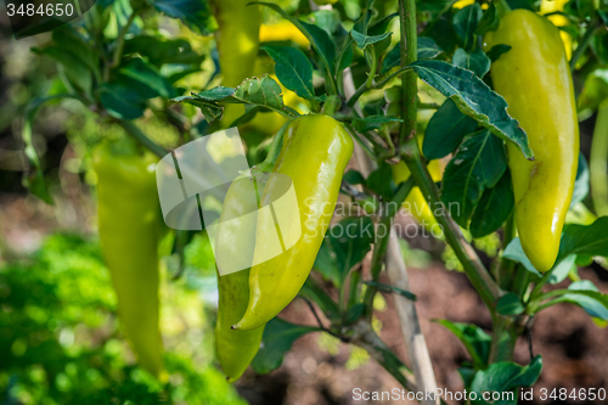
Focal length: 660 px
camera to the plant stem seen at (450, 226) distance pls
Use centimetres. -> 37
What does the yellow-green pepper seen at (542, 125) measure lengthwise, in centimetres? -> 12
